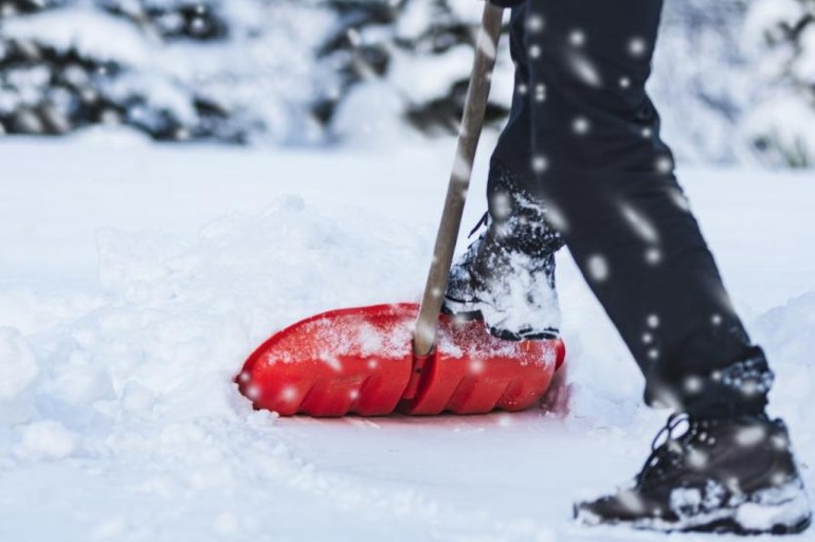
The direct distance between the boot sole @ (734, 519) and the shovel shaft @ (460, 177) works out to 0.66 metres.
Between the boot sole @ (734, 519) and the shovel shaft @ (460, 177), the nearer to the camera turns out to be the boot sole.
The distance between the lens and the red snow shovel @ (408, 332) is 2.59 metres.
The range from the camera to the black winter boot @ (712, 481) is 2.07 metres.
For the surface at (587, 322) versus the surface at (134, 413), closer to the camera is the surface at (134, 413).
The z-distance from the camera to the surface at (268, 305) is 2.64 metres.
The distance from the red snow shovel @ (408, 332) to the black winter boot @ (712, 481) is 0.65 metres.
